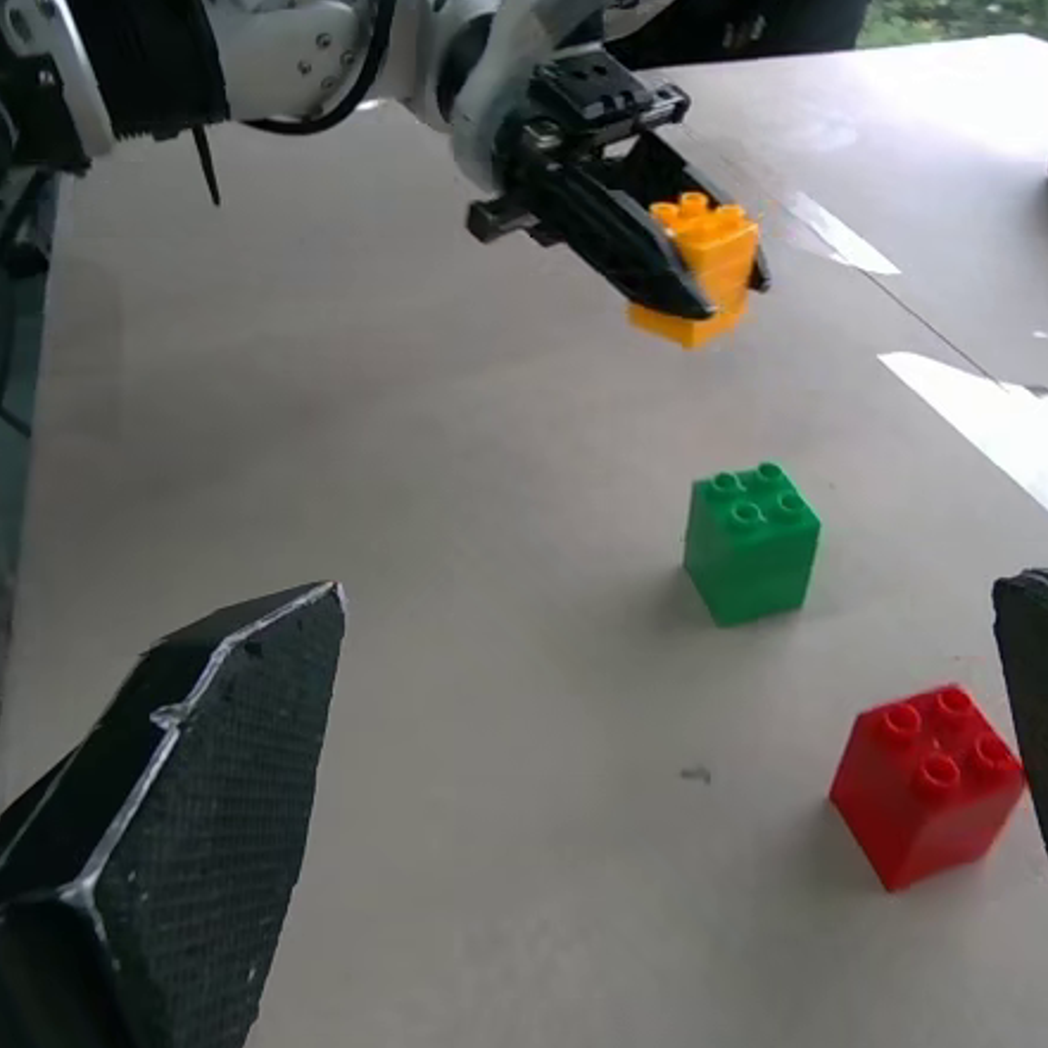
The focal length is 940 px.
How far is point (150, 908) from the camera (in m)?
0.062
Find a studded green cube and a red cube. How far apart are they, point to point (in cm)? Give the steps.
Studded green cube: at (752, 533), depth ≈ 27.8 cm
Red cube: at (925, 794), depth ≈ 21.2 cm
Offset in the image plane ≈ 6.4 cm
Depth offset = 27.8 - 21.2 = 6.6 cm
Distance = sqrt(offset in the image plane^2 + depth offset^2) = sqrt(6.4^2 + 6.6^2) = 9.2 cm
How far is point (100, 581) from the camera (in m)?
0.297
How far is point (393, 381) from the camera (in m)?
0.384
